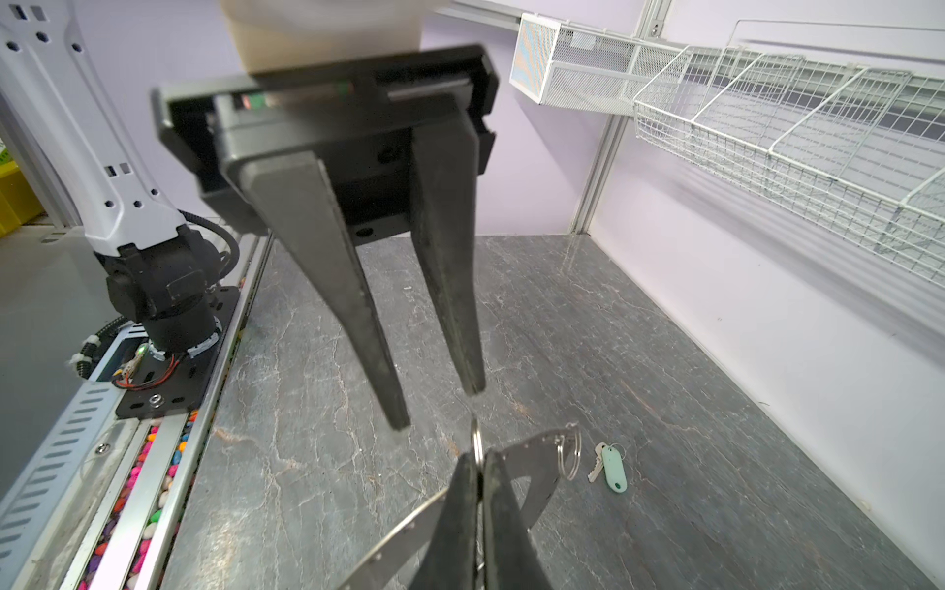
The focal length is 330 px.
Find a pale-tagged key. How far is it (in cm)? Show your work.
Position in the image: (598, 449)
Edges: (592, 482), (603, 443)
Apparent span = √((603 − 592)² + (482 − 443)²) = 41 px
Actual span ≈ 4.6 cm
Depth = focal length × actual span / apparent span = 330 × 4.6 / 41 = 37.0 cm
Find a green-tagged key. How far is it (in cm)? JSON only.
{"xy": [615, 474], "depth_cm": 37.7}
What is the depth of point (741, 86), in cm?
50.5
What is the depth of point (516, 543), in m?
0.065
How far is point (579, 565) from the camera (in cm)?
30.7
